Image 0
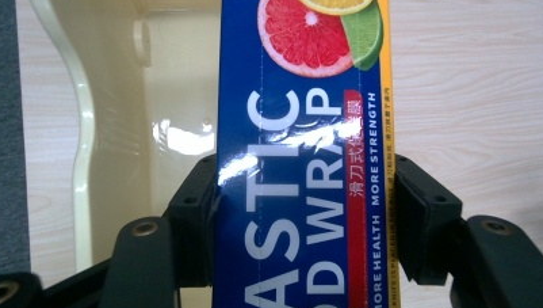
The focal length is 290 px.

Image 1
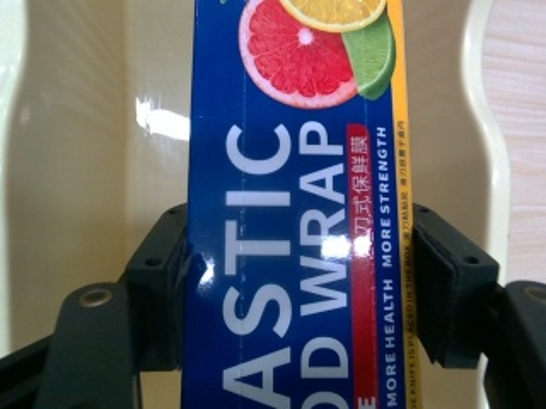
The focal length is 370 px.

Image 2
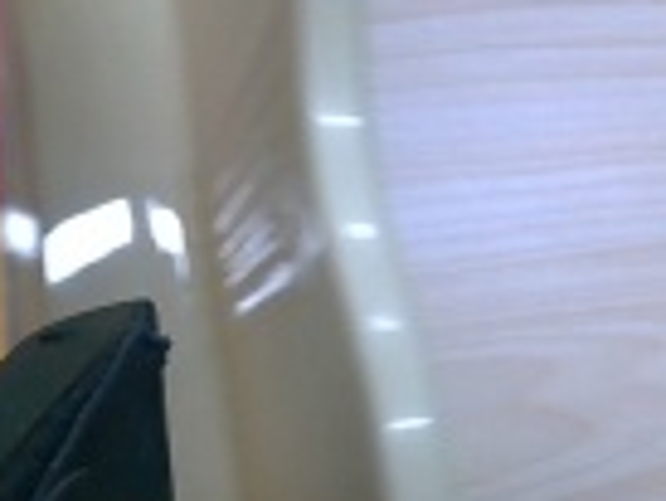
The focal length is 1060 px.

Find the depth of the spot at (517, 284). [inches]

It's roughly 13in from the lens.

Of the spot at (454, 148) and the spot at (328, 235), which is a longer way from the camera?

The spot at (454, 148) is further away.

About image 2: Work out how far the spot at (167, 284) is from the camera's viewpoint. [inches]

Looks like 12in.

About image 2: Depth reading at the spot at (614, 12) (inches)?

That's 13in.

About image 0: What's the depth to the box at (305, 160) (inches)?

Roughly 3in from the viewpoint.

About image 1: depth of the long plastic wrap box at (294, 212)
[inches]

Roughly 3in.

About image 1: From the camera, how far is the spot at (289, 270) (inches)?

Roughly 3in.

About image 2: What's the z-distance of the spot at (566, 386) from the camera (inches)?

12in, roughly.

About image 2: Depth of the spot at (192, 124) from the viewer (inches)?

The spot at (192, 124) sits about 12in away.

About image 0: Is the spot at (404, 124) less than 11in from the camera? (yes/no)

No.

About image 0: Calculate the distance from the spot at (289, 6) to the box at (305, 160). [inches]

About 2in apart.

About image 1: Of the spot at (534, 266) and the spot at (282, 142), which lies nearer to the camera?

The nearer one is the spot at (282, 142).

